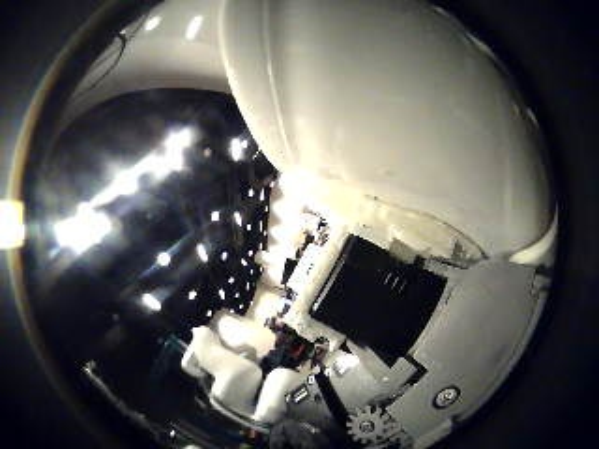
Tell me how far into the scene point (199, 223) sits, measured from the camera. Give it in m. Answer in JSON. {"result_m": 3.18}
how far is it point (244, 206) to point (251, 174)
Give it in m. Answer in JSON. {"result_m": 1.10}
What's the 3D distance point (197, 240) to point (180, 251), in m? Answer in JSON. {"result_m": 0.55}
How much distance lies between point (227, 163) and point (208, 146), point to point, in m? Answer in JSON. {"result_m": 0.76}
